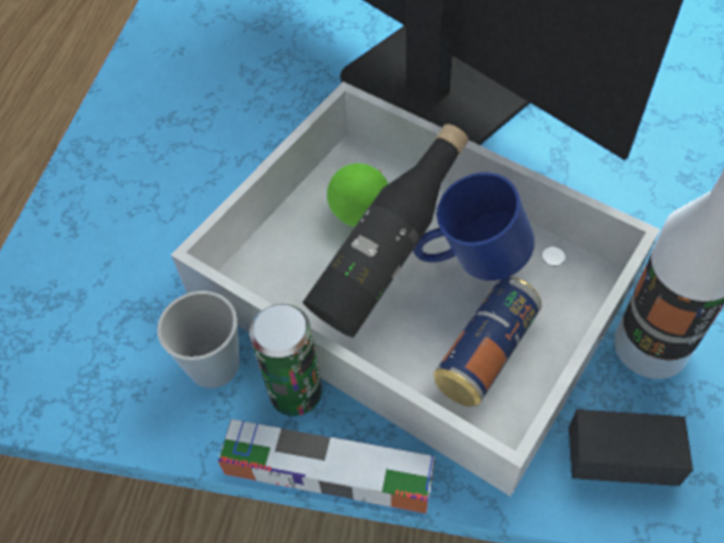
Query: How far is the box near (629, 447) from me, looking through this camera? Tell me briefly.
Result: 28.1 in or so.
Query: the camera and the monitor near (511, 5) less than 60 in apart? Yes or no?
Result: Yes.
Query: I want to know how far the can near (287, 359) is from the camera. Tell me briefly.
Result: Looks like 27.1 in.
Query: What's the depth to the bottle near (695, 265)? Tell me briefly.
Result: Close to 25.3 in.
